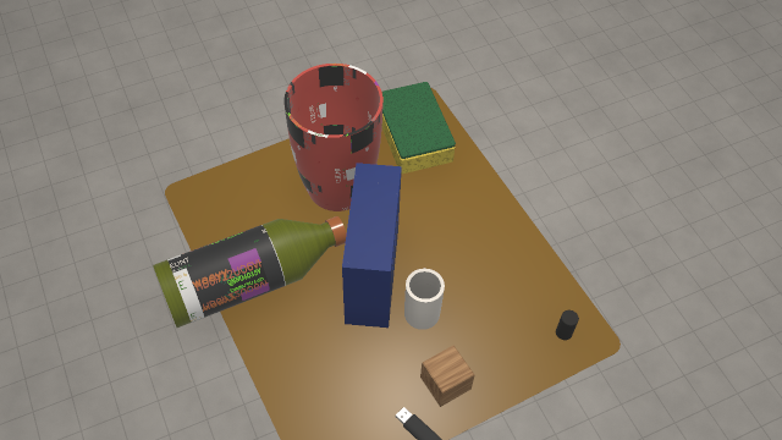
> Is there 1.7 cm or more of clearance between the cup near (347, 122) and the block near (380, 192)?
No.
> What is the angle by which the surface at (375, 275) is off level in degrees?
88
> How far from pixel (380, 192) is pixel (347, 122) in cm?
14.4
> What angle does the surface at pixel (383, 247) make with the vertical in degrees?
90
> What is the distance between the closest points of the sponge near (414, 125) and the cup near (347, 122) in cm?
3.2
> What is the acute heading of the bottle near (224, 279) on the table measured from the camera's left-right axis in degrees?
25
